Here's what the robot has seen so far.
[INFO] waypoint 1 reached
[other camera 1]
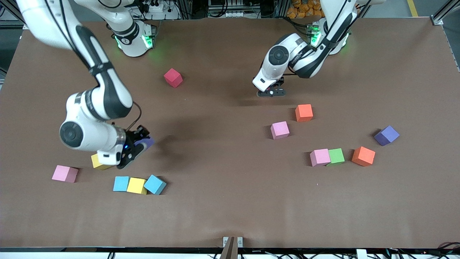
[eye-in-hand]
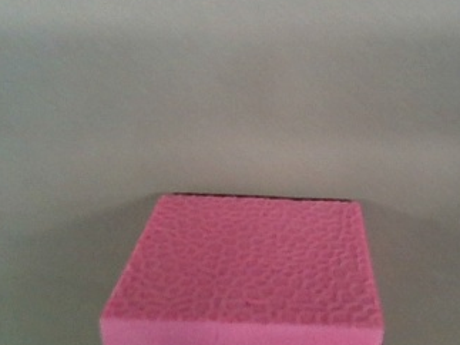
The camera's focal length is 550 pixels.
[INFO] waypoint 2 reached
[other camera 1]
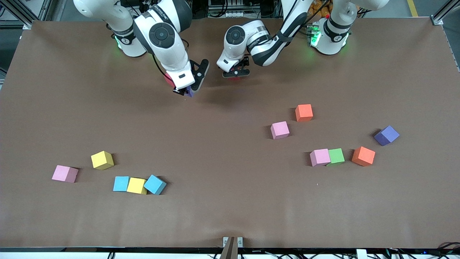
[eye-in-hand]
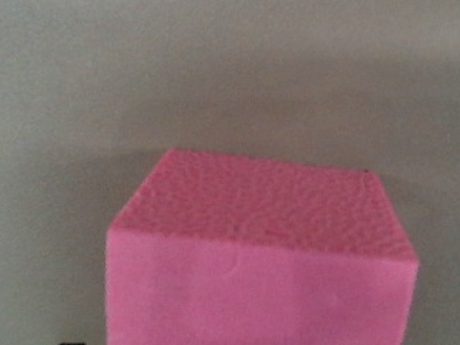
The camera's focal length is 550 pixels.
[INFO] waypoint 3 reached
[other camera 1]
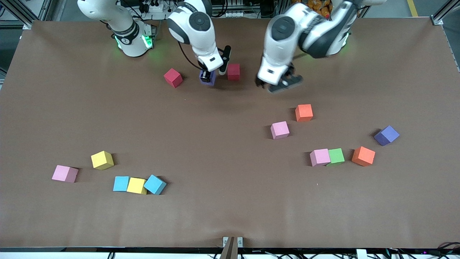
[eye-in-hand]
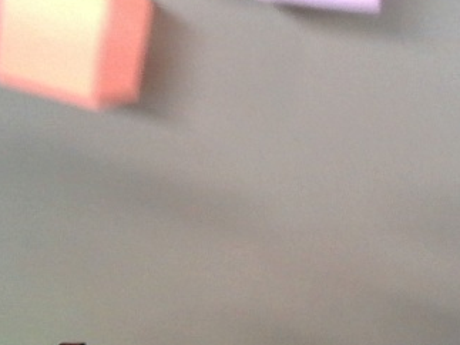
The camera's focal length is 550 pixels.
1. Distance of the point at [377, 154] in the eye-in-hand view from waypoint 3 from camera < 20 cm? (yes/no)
No
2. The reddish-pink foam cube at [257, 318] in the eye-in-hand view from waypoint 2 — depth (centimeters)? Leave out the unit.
10.8
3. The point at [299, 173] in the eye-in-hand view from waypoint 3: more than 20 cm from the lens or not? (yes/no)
Yes
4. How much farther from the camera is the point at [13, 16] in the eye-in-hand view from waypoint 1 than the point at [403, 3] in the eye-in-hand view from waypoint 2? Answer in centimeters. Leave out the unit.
2.2
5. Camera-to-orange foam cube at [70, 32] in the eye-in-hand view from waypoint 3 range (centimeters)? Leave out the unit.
29.7
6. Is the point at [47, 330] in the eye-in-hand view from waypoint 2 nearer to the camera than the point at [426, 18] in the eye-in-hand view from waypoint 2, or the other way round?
point at [426, 18] in the eye-in-hand view from waypoint 2
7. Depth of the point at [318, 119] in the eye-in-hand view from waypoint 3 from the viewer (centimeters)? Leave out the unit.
33.6
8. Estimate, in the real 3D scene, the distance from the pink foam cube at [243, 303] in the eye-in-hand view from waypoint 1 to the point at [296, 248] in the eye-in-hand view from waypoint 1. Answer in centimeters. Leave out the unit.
2.5
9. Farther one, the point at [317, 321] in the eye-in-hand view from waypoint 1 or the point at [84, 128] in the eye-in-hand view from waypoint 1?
point at [84, 128] in the eye-in-hand view from waypoint 1
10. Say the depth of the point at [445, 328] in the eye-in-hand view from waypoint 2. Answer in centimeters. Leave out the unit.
17.5
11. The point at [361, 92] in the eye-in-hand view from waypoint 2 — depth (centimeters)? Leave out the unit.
14.6
